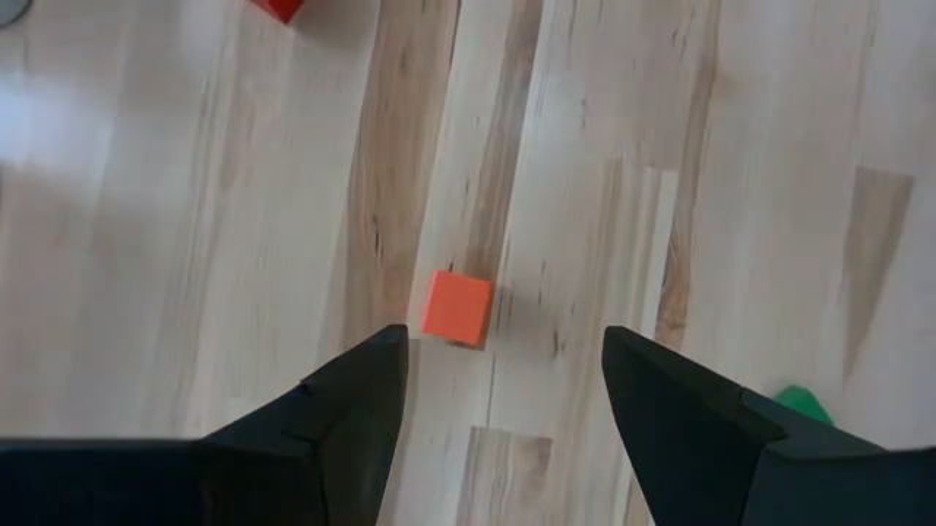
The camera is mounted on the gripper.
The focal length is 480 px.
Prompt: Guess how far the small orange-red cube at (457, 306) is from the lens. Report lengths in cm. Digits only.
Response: 22.6

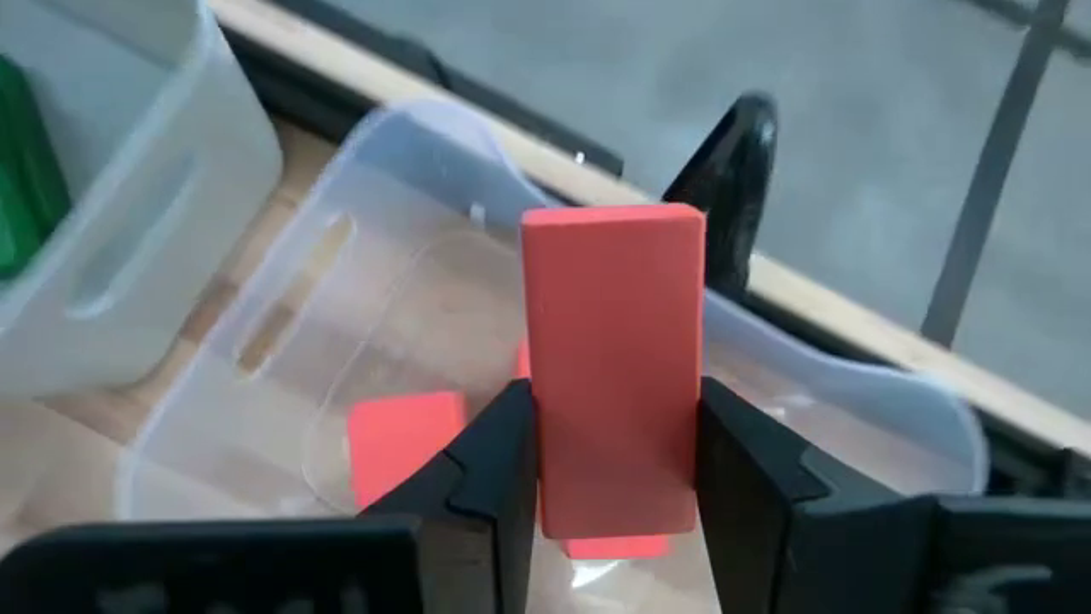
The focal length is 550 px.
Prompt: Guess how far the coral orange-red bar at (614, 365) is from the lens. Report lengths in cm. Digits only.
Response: 9.1

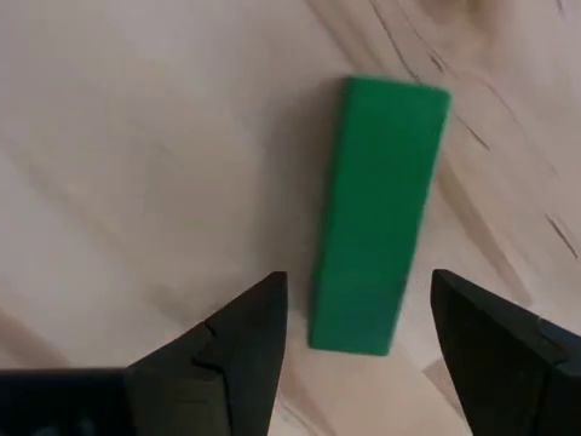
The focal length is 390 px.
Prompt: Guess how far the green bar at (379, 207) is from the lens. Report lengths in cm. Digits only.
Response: 10.5

